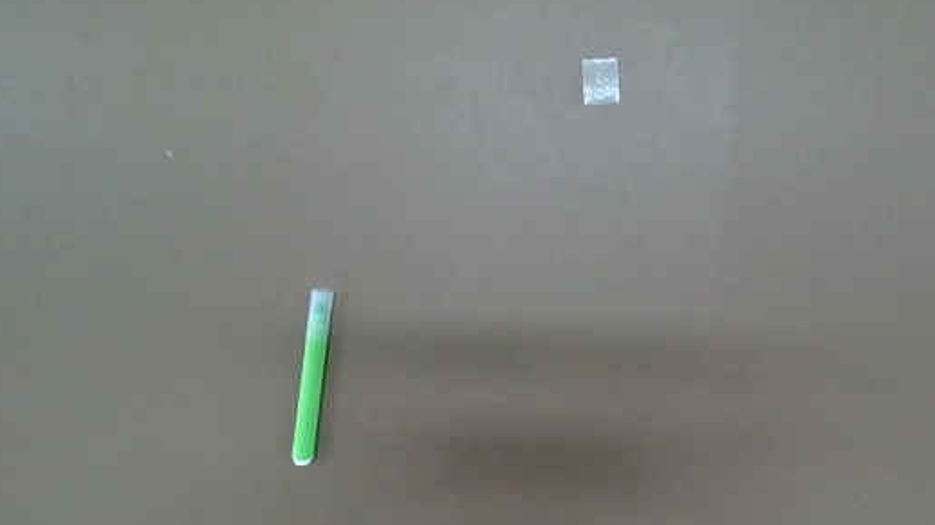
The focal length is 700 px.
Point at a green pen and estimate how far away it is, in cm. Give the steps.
Location: (307, 415)
Opposite edges: (301, 465), (323, 289)
Size in the image = sqrt((323 - 301)^2 + (465 - 289)^2) = 177 px
True size ≈ 13.3 cm
Distance = focal length * true size / size in the image = 700 * 13.3 / 177 = 52.6 cm
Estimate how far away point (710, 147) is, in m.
0.478
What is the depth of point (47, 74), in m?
0.479
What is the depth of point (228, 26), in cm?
47.1
